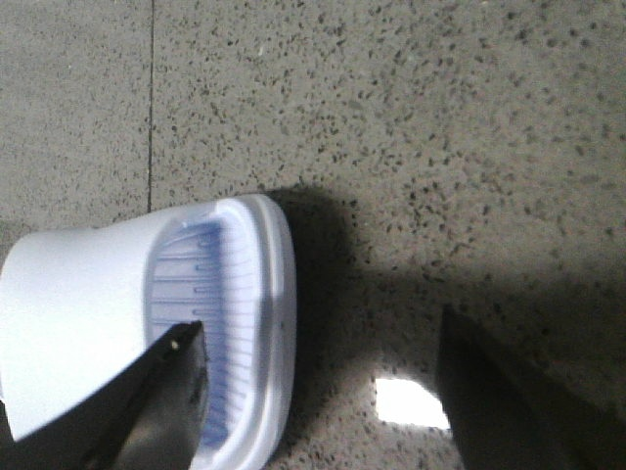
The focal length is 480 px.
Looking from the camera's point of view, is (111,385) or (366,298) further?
(366,298)

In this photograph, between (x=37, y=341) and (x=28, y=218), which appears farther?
(x=28, y=218)

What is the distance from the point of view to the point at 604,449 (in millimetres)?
63

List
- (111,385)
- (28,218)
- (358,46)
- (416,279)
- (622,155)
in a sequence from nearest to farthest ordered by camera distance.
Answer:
(111,385) < (622,155) < (416,279) < (358,46) < (28,218)

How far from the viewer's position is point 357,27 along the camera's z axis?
171 millimetres

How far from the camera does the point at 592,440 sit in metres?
0.065

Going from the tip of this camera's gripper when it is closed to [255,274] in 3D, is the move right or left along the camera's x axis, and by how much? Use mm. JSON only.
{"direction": "left", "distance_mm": 19}

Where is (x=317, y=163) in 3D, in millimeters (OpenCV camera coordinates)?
(3, -22, 175)

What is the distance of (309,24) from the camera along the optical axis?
0.186 m

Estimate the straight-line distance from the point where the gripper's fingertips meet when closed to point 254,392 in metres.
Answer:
0.036

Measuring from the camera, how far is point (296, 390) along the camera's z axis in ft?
0.553

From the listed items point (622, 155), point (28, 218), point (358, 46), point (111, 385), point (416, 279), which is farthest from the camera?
point (28, 218)

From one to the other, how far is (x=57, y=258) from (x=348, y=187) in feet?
0.364

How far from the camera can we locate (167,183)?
0.234 metres

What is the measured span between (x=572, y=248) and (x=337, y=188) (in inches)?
2.96

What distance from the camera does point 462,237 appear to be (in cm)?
13.8

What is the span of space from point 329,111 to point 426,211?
5.5 centimetres

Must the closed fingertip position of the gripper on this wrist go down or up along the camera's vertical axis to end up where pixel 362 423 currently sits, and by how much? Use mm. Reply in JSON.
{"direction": "down", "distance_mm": 30}

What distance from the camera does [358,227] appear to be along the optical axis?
160mm

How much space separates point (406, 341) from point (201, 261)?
2.91 inches

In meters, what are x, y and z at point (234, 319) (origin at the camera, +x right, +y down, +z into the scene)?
(-0.025, 0.031, 0.157)

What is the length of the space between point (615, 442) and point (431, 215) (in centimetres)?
8.6

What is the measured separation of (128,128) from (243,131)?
9.3 centimetres

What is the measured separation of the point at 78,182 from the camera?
0.957 ft

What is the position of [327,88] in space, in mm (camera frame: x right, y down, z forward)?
(6, -49, 176)

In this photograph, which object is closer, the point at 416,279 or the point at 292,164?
the point at 416,279

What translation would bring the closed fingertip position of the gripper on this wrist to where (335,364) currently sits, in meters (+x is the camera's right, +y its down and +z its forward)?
(0.005, 0.015, 0.043)
